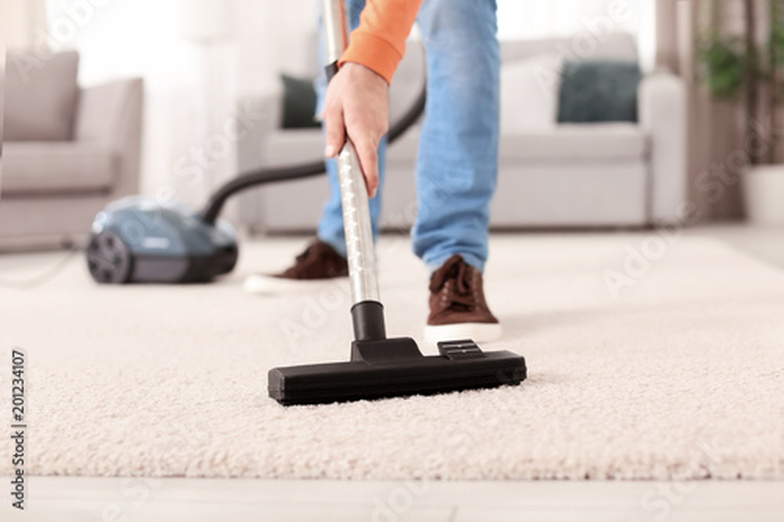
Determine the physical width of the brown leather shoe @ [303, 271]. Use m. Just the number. 0.10
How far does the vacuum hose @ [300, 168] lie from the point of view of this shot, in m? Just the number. 3.92
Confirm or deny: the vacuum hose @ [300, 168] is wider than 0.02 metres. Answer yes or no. yes
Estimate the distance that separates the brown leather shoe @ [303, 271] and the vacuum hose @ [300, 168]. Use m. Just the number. 0.34
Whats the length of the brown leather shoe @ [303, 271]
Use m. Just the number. 0.27
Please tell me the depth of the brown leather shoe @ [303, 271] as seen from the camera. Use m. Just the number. 3.72
